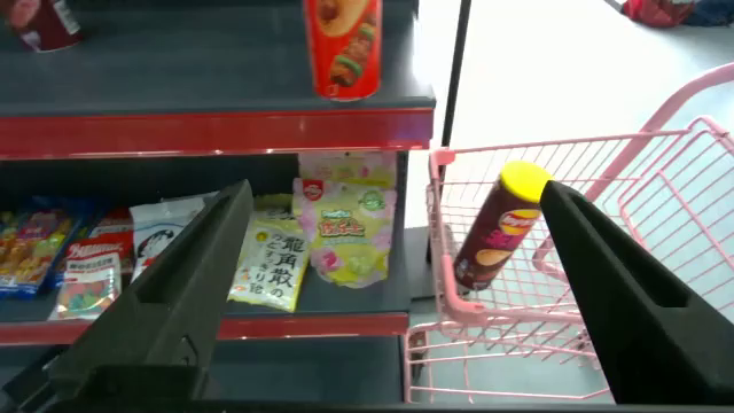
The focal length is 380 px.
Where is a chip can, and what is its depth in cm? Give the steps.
Pixel: (342, 21)
Opposite edges: (310, 50), (380, 50)
Apparent size = 380 - 310 = 70 px
True size ~ 6.2 cm
Depth = focal length * true size / apparent size = 380 * 6.2 / 70 = 33.7 cm
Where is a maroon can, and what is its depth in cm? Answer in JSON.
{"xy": [41, 22], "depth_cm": 43.6}
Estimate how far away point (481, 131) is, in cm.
202.4
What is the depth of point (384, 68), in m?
0.40
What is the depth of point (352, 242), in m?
0.64
